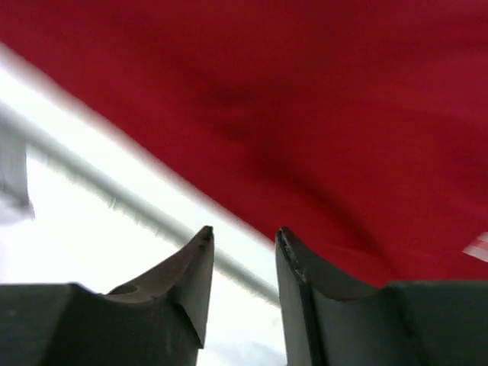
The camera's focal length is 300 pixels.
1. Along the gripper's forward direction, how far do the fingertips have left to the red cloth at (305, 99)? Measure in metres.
0.112 m
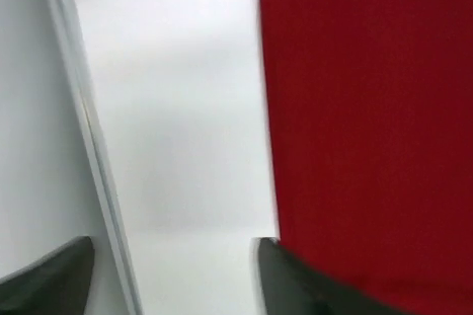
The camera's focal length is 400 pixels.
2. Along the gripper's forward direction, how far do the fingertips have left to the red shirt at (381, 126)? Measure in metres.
0.132 m
